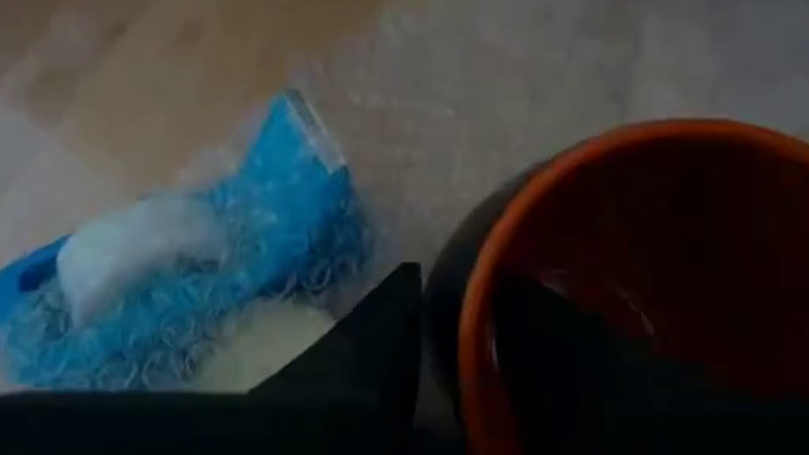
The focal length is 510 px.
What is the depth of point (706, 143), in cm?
9.5
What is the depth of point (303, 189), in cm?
15.7
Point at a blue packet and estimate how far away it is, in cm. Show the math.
Position in the image: (199, 272)
Edges: (11, 377), (347, 165)
Size in pixels = sqrt((347 - 11)^2 + (377 - 165)^2) = 397 px
Actual size: about 11.2 cm
Depth = focal length * actual size / size in pixels = 510 * 11.2 / 397 = 14.4 cm
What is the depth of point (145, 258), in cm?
15.0
